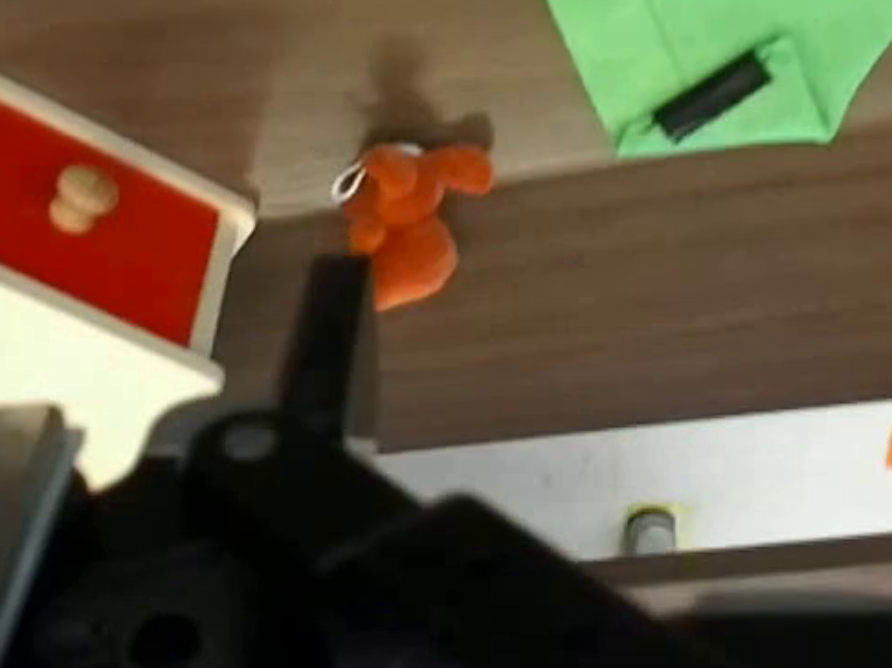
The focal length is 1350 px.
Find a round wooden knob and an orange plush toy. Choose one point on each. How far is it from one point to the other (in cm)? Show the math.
Round wooden knob: at (83, 184), depth ~ 52.7 cm
Orange plush toy: at (393, 189), depth ~ 52.0 cm
Difference in the image plane ~ 12.2 cm
Depth difference = 52.7 - 52.0 = 0.7 cm
Straight-line distance = sqrt(difference in the image plane**2 + depth difference**2) = sqrt(12.2**2 + 0.7**2) = 12.2 cm
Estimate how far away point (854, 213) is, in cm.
57.1
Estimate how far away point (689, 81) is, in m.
0.525
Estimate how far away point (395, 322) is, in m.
0.621
